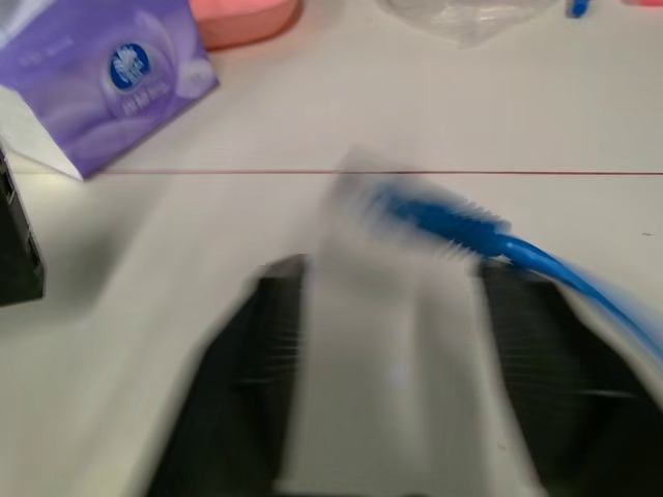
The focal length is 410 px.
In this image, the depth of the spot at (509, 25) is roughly 295mm.
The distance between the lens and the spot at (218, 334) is 72mm.
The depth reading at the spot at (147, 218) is 200mm.
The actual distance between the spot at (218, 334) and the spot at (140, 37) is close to 234mm.
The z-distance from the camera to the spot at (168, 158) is 231mm.
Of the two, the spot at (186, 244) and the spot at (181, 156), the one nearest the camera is the spot at (186, 244).
